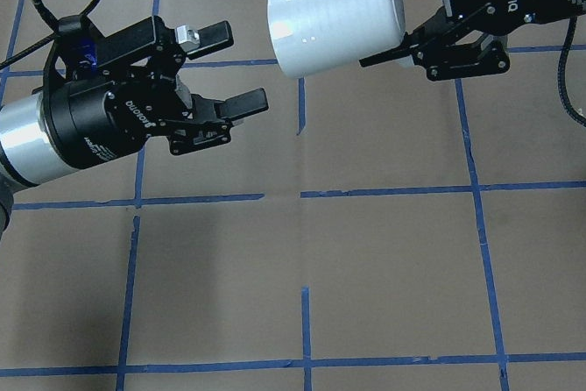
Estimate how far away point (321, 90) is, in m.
0.956
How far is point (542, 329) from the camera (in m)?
0.787
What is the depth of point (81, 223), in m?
0.887
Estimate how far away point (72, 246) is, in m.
0.870
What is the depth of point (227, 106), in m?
0.561
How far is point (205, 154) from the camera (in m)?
0.917
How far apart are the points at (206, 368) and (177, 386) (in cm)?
4.2
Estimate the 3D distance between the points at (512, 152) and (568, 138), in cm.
8.5
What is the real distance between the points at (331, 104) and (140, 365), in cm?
46.9
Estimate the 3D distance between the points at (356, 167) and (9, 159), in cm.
51.0
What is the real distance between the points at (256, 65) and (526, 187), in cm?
45.4
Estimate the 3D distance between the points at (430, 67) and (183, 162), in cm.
53.5
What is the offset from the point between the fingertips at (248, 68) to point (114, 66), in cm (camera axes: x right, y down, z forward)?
-9.8, 0.9, -5.0
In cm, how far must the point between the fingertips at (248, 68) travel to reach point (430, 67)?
15.3
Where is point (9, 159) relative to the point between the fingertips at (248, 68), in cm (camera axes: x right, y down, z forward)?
-20.1, 7.7, 0.0
